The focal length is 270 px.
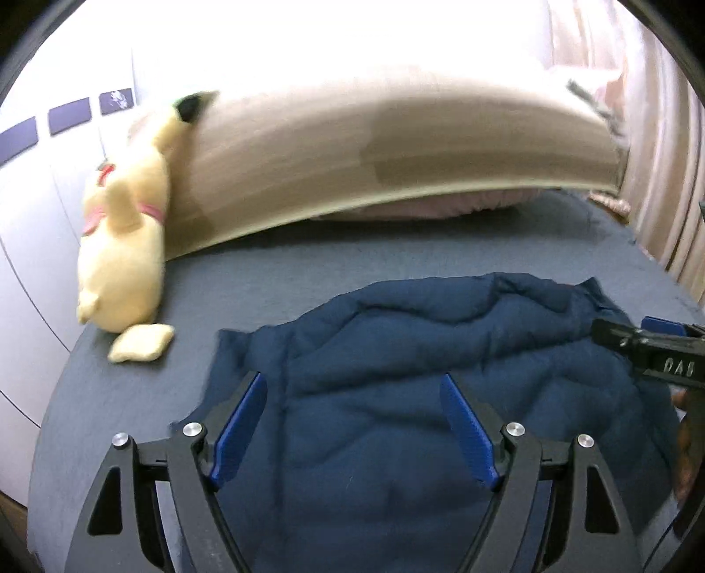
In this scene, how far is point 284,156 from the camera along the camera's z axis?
0.977ft

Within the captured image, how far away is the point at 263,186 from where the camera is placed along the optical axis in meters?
0.331

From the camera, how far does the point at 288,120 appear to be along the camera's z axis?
268mm

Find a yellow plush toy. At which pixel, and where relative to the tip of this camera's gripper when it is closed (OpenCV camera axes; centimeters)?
(124, 247), offset (-26.9, -9.9, 10.6)

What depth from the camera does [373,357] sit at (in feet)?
0.633

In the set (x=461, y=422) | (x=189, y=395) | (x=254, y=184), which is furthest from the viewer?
(x=254, y=184)

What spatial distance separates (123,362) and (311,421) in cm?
29.5

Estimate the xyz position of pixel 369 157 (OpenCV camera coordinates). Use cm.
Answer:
(2.4, -17.3, 29.4)

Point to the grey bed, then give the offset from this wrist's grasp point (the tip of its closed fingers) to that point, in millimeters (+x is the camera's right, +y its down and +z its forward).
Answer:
[309,269], offset (-59, -81, 255)

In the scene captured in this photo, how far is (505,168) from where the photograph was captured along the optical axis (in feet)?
0.981

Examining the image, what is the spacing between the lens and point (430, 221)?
481 mm

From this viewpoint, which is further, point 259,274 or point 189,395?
point 259,274

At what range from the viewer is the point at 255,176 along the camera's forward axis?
32.0 centimetres

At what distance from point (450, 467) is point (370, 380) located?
8.2 cm

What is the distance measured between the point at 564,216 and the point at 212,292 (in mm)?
815

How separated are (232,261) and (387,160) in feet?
0.932

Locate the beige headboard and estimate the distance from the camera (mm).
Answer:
[375, 150], 290 mm

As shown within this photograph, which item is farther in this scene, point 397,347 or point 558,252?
point 558,252

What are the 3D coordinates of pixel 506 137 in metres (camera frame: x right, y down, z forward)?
(0.210, -0.221, 0.272)

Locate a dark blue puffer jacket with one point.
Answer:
(419,375)

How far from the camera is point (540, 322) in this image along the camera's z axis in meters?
0.194
